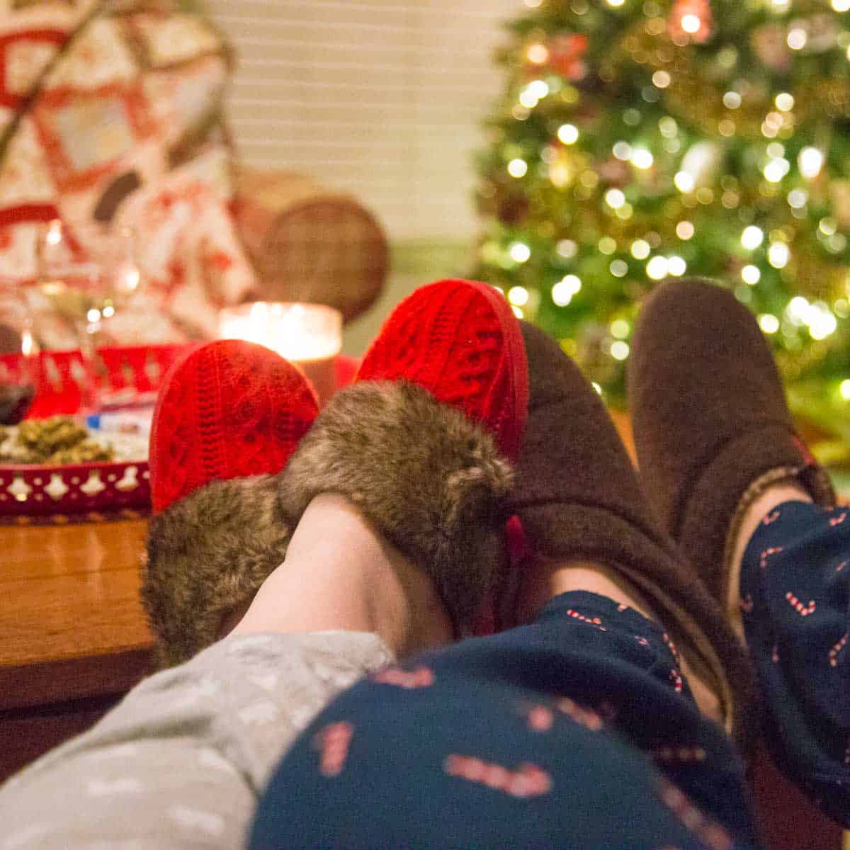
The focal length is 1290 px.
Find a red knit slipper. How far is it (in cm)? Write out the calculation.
Position in the image: (217, 488)
Edges: (179, 661), (248, 343)
Apparent size = sqrt((248 - 179)^2 + (661 - 343)^2) = 325 px
True size: about 20.5 cm
Distance = focal length * true size / apparent size = 1290 * 20.5 / 325 = 81.4 cm
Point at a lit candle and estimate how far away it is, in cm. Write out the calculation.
Position in the image: (290, 336)
Edges: (226, 307), (336, 356)
Apparent size = sqrt((336 - 226)^2 + (356 - 307)^2) = 120 px
True size: about 8.7 cm
Distance = focal length * true size / apparent size = 1290 * 8.7 / 120 = 93.5 cm
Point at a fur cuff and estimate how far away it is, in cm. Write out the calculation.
Position in the image: (411, 483)
Edges: (324, 409), (504, 562)
Apparent size = sqrt((504 - 324)^2 + (562 - 409)^2) = 236 px
True size: about 13.7 cm
Distance = focal length * true size / apparent size = 1290 * 13.7 / 236 = 74.9 cm
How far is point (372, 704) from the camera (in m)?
0.532
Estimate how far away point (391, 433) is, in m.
0.753
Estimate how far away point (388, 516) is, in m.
0.726
